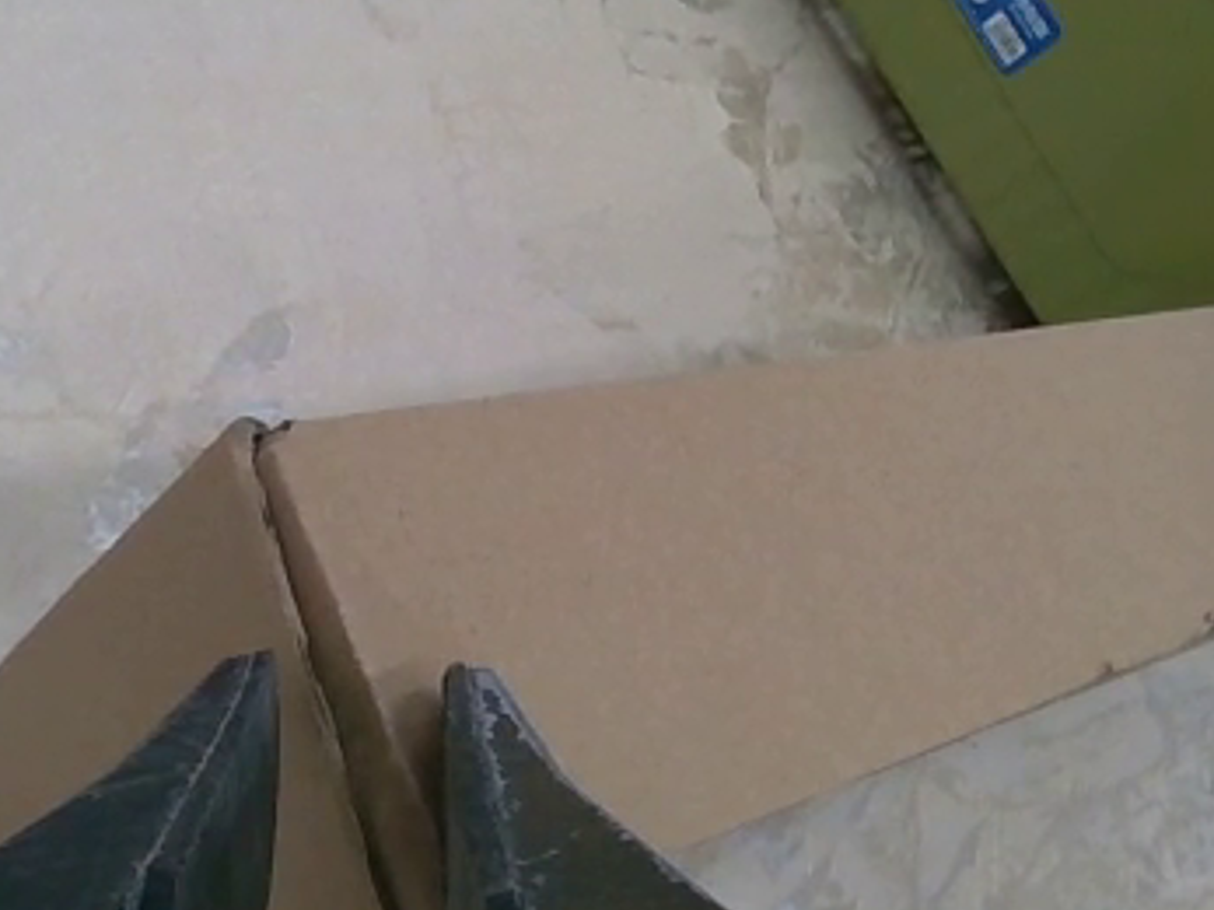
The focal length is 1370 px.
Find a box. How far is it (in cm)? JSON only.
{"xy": [865, 533], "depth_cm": 19.9}
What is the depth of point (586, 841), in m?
0.094
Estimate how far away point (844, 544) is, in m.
0.196
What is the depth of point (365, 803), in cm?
14.9
